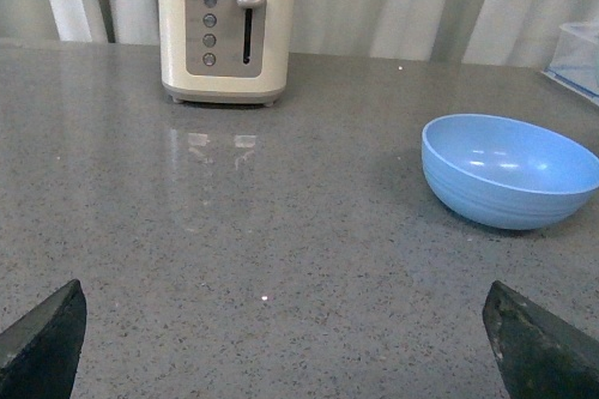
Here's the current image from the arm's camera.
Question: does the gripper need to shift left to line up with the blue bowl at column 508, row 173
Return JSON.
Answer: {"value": false}

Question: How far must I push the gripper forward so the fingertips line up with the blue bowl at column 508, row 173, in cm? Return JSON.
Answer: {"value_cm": 30.0}

